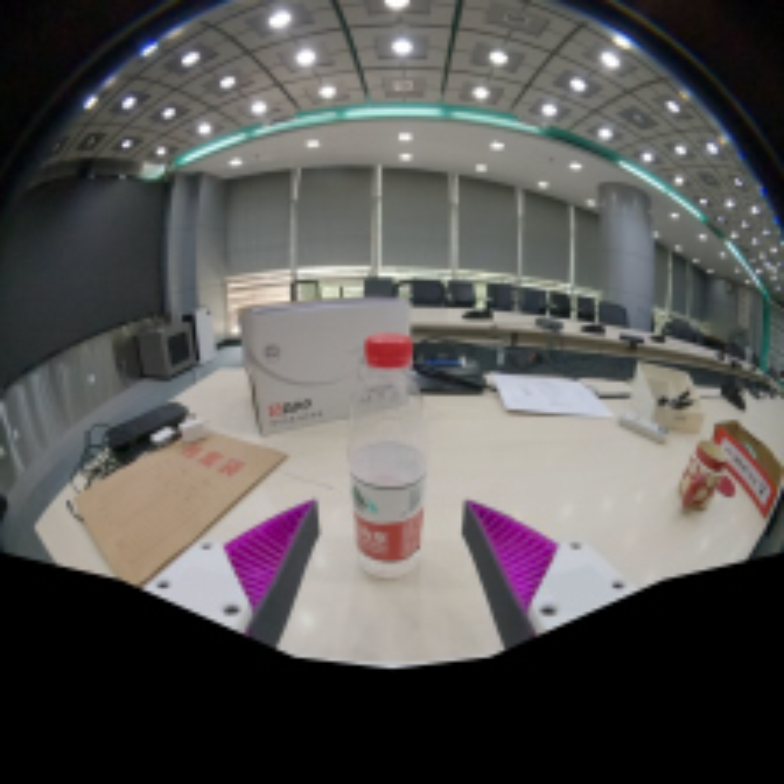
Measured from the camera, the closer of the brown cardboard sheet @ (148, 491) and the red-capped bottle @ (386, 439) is the red-capped bottle.
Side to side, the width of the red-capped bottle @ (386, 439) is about 5.7cm.
